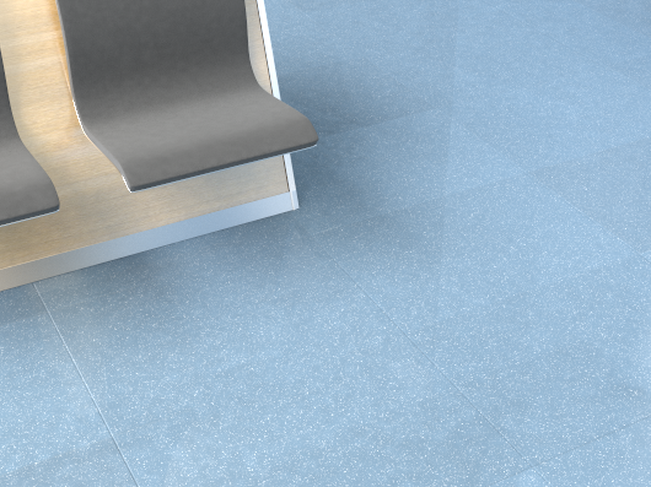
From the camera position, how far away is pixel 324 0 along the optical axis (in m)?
4.50

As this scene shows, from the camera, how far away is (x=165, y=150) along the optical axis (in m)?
2.56

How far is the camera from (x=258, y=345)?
2615 mm

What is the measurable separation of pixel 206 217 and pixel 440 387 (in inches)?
34.3

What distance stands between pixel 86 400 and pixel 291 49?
1.99 meters

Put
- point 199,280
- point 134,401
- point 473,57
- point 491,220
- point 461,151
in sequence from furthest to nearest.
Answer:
point 473,57 > point 461,151 > point 491,220 > point 199,280 > point 134,401

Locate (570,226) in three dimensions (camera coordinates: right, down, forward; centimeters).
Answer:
(69, -5, 306)

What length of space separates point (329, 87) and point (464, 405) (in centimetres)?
165

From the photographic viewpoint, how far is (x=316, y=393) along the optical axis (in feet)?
8.12

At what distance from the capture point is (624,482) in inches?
89.0

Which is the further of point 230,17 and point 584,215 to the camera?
point 584,215

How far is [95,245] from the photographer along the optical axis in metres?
2.88

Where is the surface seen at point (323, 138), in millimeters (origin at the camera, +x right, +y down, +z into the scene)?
(-6, -340, 3485)

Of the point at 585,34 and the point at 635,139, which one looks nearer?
the point at 635,139

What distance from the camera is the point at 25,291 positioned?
9.15ft

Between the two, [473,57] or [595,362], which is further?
[473,57]

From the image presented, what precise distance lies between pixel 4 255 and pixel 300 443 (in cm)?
96

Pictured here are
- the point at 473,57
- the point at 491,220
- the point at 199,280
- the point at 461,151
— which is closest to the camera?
the point at 199,280

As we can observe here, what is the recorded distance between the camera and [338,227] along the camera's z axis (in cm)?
304

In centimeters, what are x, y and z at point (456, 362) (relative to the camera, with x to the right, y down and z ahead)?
(30, 28, 257)

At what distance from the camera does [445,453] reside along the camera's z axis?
232cm

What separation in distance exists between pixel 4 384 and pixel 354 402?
0.79 m

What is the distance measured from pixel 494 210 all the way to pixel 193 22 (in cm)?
101
